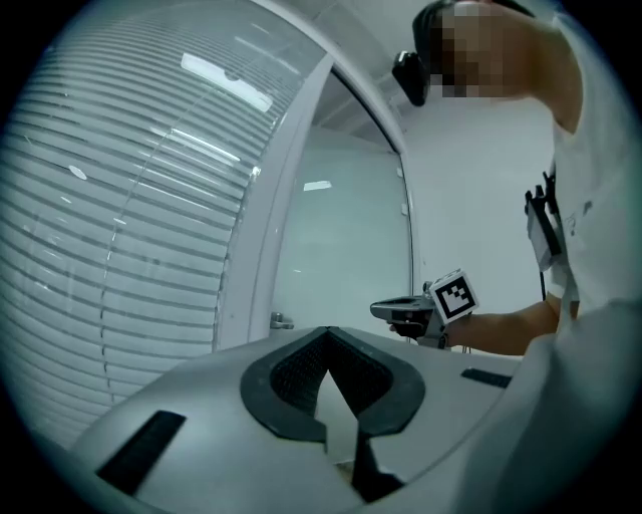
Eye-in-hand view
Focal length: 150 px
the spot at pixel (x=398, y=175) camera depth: 1027 millimetres
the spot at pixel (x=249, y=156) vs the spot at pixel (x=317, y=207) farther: the spot at pixel (x=317, y=207)
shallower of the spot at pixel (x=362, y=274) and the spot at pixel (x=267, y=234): the spot at pixel (x=267, y=234)
